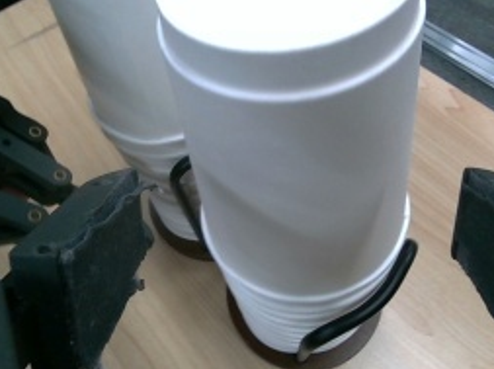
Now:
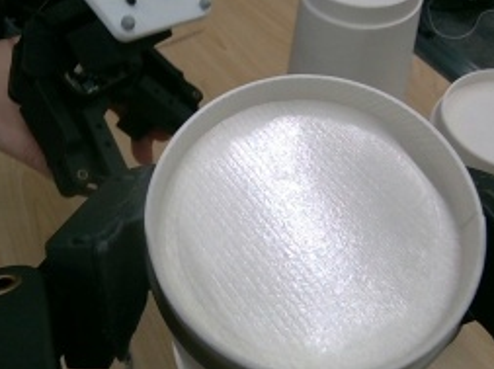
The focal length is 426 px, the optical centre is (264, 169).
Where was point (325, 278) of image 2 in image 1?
out of view
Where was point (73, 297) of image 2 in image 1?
on the gripper
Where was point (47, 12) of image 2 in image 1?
out of view
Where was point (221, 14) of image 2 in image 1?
out of view
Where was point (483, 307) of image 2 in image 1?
on the gripper
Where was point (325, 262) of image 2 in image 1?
out of view
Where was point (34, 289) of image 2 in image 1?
on the gripper
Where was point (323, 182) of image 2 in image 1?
out of view
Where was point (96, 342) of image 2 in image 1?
on the gripper
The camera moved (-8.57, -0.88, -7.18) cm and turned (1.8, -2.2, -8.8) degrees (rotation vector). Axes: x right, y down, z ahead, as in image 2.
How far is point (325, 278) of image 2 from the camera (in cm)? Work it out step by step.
Match in image 1: out of view, so can't triangulate
Depth: about 7.6 cm
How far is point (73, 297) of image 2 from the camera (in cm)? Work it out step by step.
Match in image 1: it moves with the camera, so can't triangulate
Depth: about 6.8 cm
